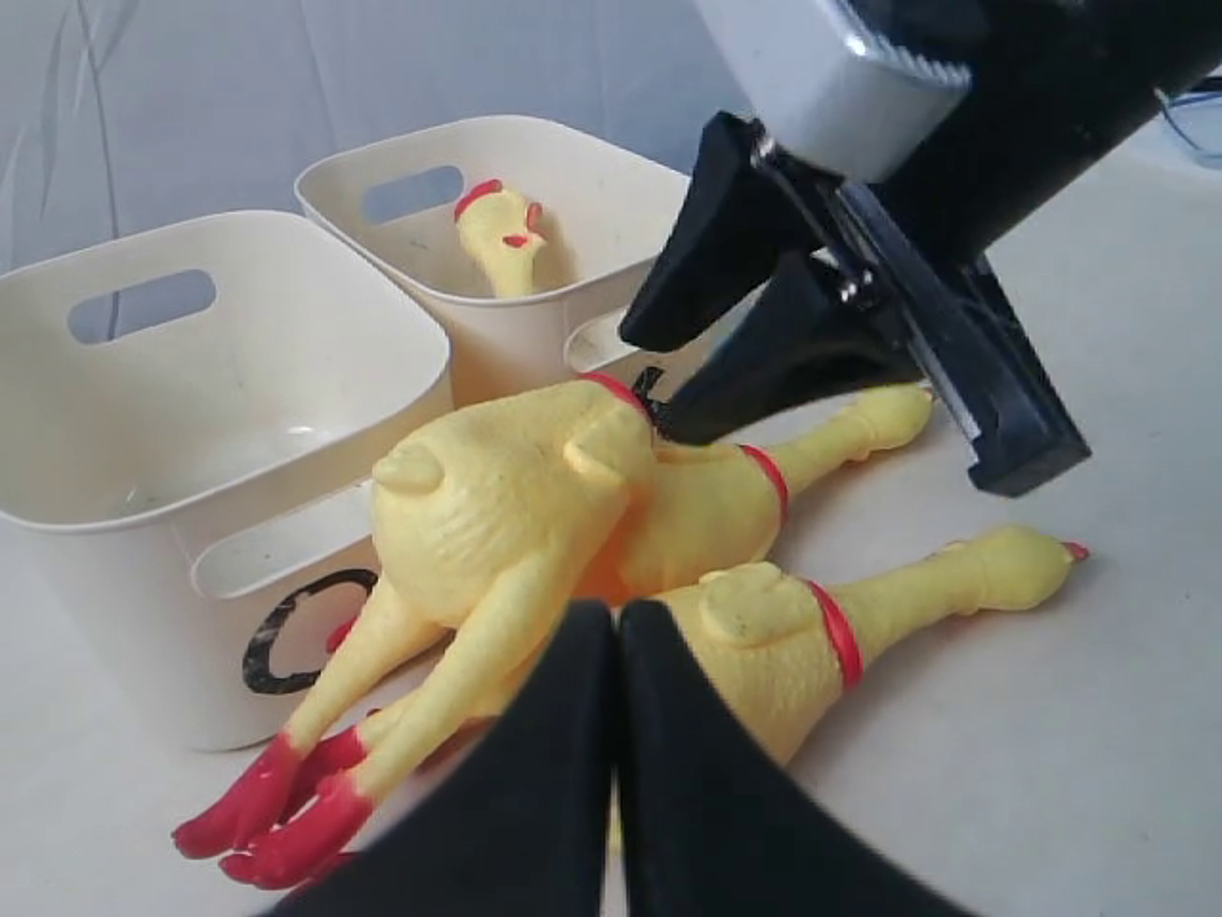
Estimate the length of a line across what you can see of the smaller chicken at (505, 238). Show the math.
Real size ~ 5.2 cm
Edge pixels: (462, 245), (540, 233)
Apparent size = sqrt((540 - 462)**2 + (245 - 233)**2) = 79 px
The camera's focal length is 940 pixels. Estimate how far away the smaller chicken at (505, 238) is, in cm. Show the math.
Distance = focal length * real size / apparent size = 940 * 5.2 / 79 = 61.9 cm
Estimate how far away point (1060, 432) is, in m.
0.194
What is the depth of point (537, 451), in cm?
34.9
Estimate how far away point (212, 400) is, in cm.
57.0
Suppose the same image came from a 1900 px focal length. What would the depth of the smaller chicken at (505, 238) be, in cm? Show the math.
Distance = focal length * real size / apparent size = 1900 * 5.2 / 79 = 125.1 cm
